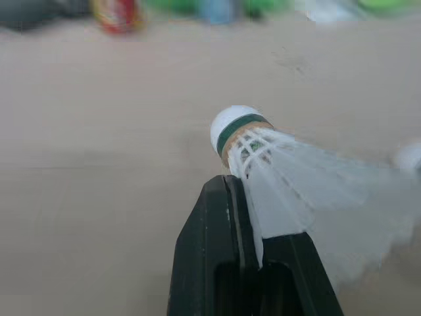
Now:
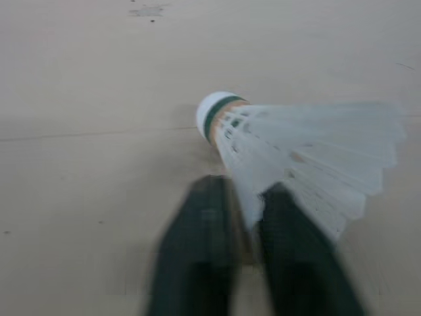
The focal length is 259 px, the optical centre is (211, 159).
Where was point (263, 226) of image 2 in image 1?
on the gripper
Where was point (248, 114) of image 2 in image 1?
moved
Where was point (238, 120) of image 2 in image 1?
moved
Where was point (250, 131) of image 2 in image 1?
moved
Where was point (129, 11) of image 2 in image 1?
[282, 58]
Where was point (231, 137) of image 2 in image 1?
moved
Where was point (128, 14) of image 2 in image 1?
[282, 60]
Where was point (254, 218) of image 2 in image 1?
moved
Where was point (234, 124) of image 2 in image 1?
moved
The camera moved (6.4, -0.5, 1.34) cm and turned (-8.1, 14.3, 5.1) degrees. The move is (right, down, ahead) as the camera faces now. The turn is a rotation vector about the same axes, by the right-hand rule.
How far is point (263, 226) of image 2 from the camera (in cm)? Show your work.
In image 1: it moves with the camera, so can't triangulate
Depth by eye ≈ 7.0 cm
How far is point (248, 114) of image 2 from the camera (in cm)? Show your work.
In image 1: it moved, so can't triangulate
Depth by eye ≈ 10.0 cm
